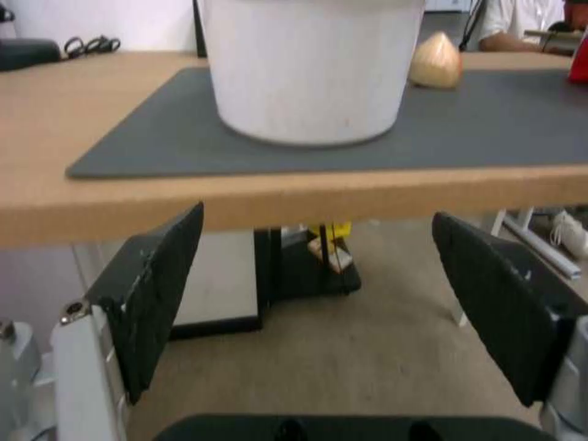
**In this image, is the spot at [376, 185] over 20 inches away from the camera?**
nope

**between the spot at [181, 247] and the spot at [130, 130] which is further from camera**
the spot at [130, 130]

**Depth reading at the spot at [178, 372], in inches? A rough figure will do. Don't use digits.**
forty inches

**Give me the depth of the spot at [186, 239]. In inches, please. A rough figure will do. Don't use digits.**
five inches

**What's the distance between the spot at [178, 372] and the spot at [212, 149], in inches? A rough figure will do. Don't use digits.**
thirty-six inches

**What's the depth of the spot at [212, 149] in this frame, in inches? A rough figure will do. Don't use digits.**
eleven inches

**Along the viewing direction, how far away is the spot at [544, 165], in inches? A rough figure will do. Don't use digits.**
ten inches

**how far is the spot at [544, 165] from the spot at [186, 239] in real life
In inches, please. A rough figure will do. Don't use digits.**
twelve inches

